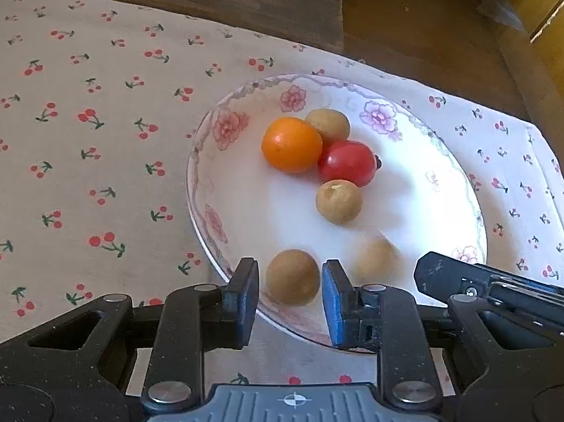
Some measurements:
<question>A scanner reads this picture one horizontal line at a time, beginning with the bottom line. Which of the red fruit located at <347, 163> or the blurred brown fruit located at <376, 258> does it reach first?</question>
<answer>the blurred brown fruit</answer>
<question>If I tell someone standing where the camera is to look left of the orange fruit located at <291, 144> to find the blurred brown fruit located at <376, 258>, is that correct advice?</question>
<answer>no</answer>
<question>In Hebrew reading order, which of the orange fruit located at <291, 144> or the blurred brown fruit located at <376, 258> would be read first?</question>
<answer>the blurred brown fruit</answer>
